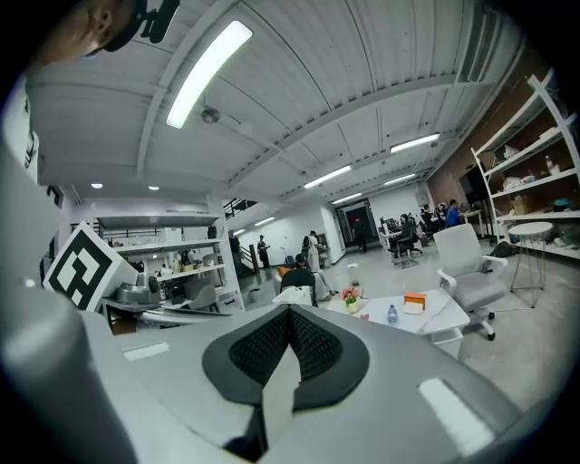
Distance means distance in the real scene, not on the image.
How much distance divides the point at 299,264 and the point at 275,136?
7.784 ft

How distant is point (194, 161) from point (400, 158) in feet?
17.569

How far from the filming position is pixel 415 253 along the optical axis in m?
3.080

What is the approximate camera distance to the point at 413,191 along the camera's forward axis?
167.23 inches

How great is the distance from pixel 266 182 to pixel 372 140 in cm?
278.3

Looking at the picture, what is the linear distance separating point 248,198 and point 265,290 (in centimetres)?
250.2

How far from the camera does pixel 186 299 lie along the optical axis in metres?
1.515

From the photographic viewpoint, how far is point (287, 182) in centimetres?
376.9

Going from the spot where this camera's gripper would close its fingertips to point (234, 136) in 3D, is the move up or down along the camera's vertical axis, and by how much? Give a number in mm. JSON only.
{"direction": "up", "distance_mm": 1604}

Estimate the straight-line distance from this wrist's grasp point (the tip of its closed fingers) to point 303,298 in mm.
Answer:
1126

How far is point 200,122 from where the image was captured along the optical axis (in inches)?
50.83

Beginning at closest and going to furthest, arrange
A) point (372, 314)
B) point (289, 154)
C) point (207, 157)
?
point (372, 314)
point (207, 157)
point (289, 154)

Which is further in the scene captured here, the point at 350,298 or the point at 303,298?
the point at 303,298

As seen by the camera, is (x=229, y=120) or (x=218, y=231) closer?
(x=229, y=120)

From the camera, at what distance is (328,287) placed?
2.313 m

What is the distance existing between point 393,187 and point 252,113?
18.510ft

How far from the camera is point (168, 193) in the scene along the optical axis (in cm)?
219.8

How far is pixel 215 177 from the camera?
2.654 m

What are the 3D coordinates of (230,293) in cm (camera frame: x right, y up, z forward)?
(-104.6, -100.0, 220.5)

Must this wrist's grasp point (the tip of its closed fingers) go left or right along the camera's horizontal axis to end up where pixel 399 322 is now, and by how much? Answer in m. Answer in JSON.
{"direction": "right", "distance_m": 0.673}

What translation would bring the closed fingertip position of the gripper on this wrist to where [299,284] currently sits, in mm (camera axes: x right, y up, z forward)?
(108, -457, 1311)

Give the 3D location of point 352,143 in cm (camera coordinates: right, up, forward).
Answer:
(136.7, 202.0, 248.6)

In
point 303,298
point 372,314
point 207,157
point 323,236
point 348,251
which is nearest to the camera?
point 372,314

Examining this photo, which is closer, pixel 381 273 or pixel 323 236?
pixel 381 273

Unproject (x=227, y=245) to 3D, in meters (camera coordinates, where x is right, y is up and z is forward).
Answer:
(-1.181, -0.162, 2.432)

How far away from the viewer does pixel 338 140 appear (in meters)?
2.333

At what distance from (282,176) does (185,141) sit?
2.316 meters
